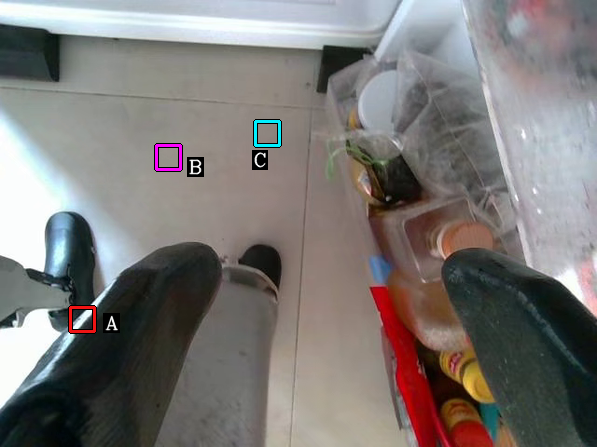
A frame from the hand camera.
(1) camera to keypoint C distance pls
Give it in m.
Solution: 0.597
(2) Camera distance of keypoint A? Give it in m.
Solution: 0.064
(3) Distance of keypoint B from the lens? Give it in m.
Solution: 0.597
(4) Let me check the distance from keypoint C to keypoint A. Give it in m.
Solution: 0.555
